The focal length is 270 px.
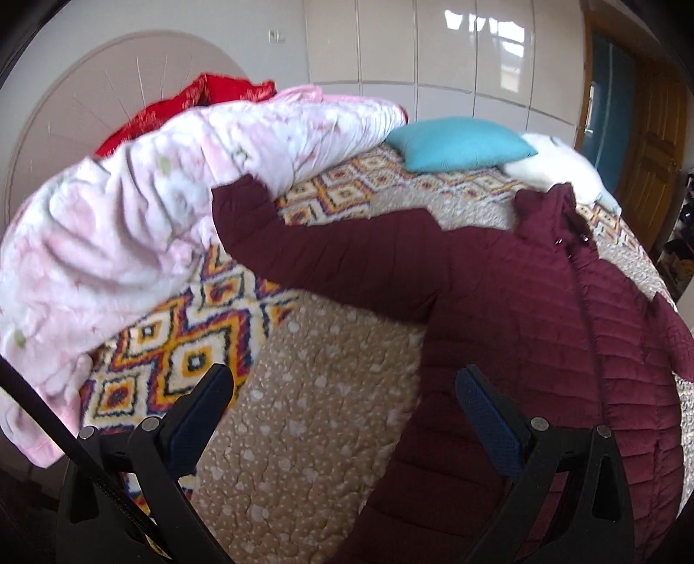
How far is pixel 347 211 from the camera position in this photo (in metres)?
0.536

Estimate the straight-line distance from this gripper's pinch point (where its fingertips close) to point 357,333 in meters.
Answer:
0.174

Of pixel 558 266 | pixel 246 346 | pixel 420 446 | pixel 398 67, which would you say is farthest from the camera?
pixel 398 67

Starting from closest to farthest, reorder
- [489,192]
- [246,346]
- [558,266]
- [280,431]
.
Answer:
[280,431], [246,346], [558,266], [489,192]

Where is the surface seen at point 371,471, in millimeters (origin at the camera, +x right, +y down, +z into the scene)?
(24, 161, 196)

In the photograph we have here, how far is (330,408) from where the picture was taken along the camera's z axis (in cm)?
24.1

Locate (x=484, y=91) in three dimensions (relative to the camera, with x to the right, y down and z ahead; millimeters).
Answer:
(971, -1382, 1286)

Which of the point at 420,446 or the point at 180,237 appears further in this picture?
the point at 180,237

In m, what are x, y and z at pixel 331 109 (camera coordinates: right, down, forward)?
(-0.038, -0.518, 0.642)

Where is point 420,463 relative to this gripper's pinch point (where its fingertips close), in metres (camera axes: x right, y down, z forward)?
(0.061, 0.106, 0.047)

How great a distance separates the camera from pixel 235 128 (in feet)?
1.391

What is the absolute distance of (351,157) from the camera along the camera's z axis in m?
0.765

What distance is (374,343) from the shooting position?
293 millimetres

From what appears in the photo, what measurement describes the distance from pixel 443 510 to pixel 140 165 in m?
0.572

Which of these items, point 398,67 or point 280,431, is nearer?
point 280,431

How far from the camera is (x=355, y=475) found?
195 mm

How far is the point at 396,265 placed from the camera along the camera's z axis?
1.082 feet

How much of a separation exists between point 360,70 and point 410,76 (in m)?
0.381

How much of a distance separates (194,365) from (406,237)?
12.68 inches

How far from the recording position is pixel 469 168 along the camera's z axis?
26.20 inches

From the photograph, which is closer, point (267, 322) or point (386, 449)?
point (386, 449)

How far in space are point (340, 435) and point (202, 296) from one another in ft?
0.932

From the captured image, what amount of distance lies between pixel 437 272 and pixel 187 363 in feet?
1.109

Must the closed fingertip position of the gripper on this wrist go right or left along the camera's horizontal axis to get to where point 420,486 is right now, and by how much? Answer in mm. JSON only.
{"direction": "right", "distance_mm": 60}

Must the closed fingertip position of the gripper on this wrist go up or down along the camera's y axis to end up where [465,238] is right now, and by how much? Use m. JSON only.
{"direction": "up", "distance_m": 0.116}

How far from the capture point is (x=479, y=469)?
168 millimetres

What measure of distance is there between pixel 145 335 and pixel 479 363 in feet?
1.464
